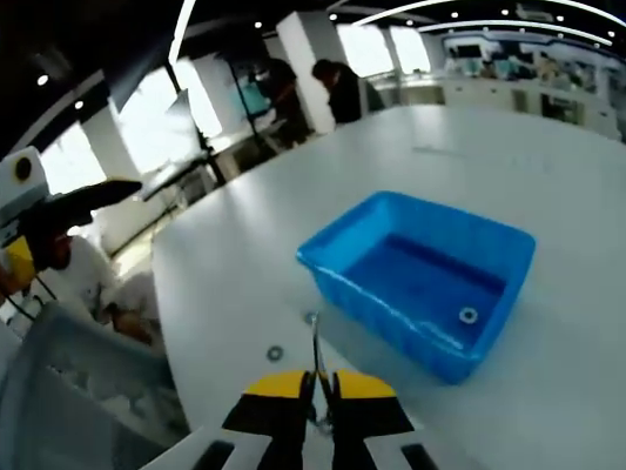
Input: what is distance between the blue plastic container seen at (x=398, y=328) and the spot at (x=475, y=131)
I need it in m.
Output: Somewhere around 0.629 metres.
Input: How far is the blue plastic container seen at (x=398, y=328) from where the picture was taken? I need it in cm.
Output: Close to 14.8 centimetres.
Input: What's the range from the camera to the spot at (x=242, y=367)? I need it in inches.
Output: Maybe 7.7 inches.
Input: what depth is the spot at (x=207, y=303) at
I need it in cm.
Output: The spot at (x=207, y=303) sits about 28.6 centimetres away.
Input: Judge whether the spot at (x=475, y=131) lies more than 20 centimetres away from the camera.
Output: yes
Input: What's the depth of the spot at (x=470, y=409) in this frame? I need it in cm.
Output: Around 10.7 centimetres.
